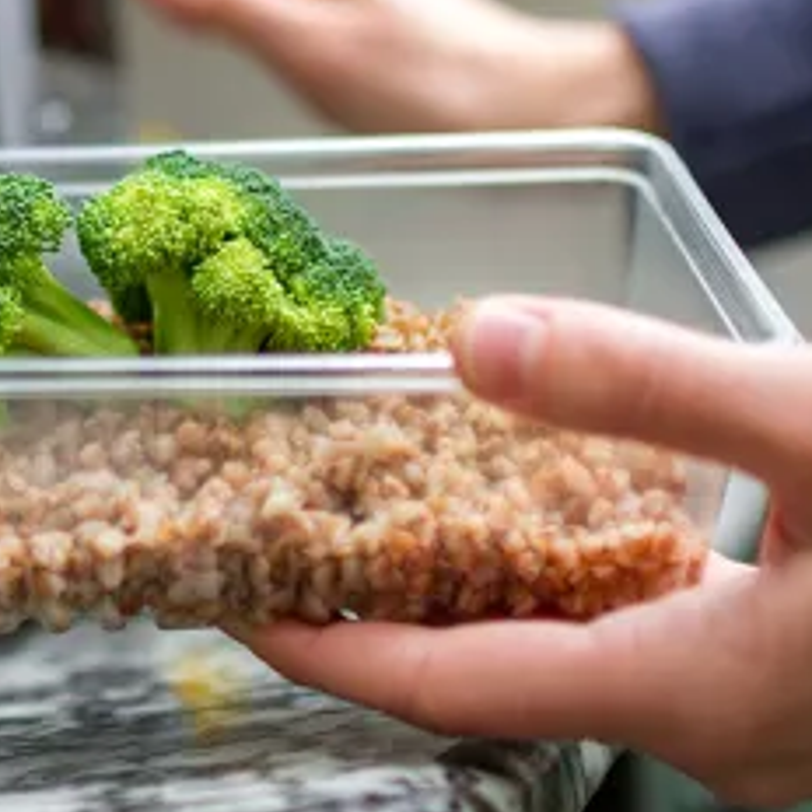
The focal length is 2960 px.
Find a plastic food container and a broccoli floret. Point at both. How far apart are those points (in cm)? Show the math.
Plastic food container: at (285, 428), depth ≈ 51.6 cm
Broccoli floret: at (225, 264), depth ≈ 53.3 cm
Offset across the image ≈ 3.0 cm
Depth offset = 53.3 - 51.6 = 1.7 cm
Total distance = sqrt(offset across the image^2 + depth offset^2) = sqrt(3.0^2 + 1.7^2) = 3.4 cm
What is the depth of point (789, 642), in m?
0.498
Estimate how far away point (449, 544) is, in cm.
51.2
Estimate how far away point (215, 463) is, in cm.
51.9
